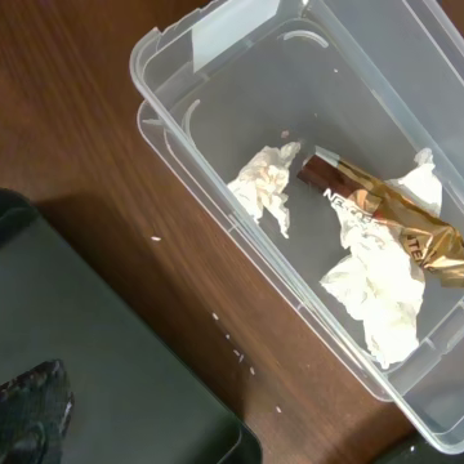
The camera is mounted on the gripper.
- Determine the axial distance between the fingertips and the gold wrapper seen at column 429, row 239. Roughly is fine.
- I'd say 9 in.
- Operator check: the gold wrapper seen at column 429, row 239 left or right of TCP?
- Confirmed: right.
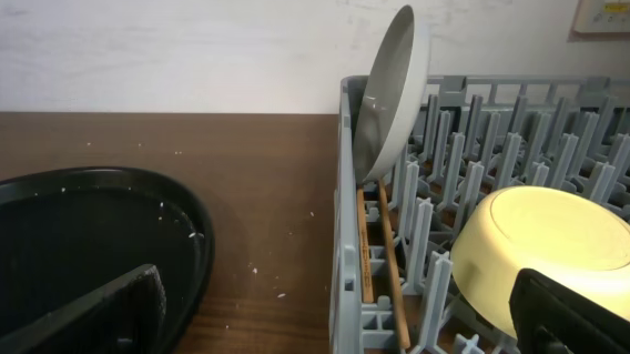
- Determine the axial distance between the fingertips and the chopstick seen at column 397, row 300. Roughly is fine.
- I'd say 5 in.
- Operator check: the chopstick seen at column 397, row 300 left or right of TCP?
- Confirmed: right.
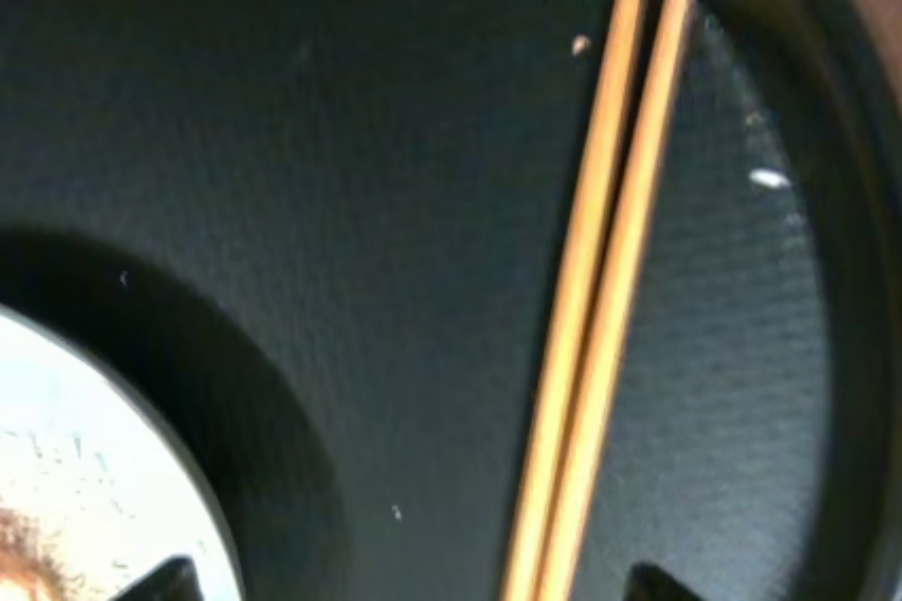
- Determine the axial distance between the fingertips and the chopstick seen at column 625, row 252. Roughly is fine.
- I'd say 3 in.
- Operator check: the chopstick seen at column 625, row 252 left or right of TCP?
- Confirmed: right.
